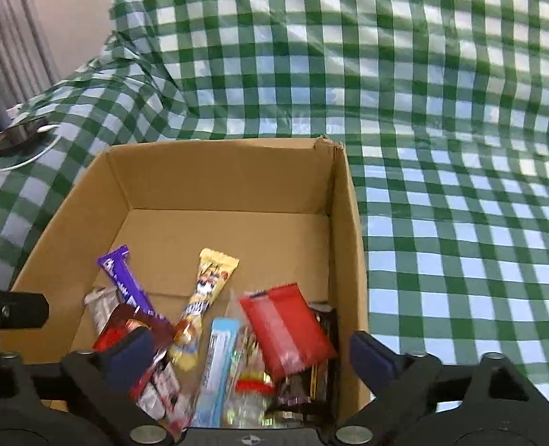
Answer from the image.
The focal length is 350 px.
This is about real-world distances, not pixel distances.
Q: Measure how far the spot at pixel (436, 95) and the spot at pixel (315, 65) are from each other. A rough figure will do.
A: approximately 0.22 m
Q: From the camera's point of view, is the spot at pixel (204, 23) or the spot at pixel (458, 234) farther away?
A: the spot at pixel (204, 23)
Q: Please determine how far apart the spot at pixel (226, 67) and the spot at pixel (129, 185) are. A rough figure will do.
A: approximately 0.30 m
Q: Where along the depth axis is the spot at pixel (315, 65), counting from the camera? A rough figure will do.
A: approximately 0.56 m
Q: distance from camera to the spot at pixel (436, 95)? A rough figure will do.
A: approximately 0.55 m
